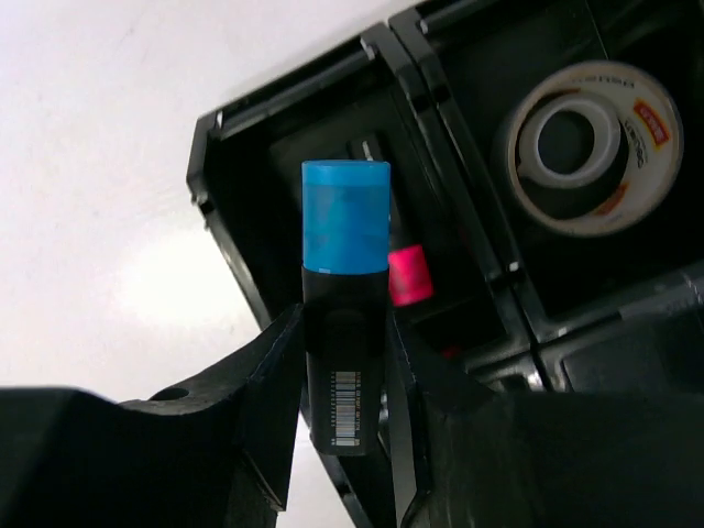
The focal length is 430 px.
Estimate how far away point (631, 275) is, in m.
0.203
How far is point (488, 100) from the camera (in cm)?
25.9
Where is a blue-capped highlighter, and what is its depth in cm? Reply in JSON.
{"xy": [347, 309], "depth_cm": 13.2}
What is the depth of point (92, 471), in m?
0.039
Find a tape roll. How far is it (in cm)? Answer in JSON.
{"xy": [589, 149], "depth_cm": 25.5}
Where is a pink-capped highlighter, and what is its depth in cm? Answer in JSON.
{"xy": [407, 276], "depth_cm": 25.5}
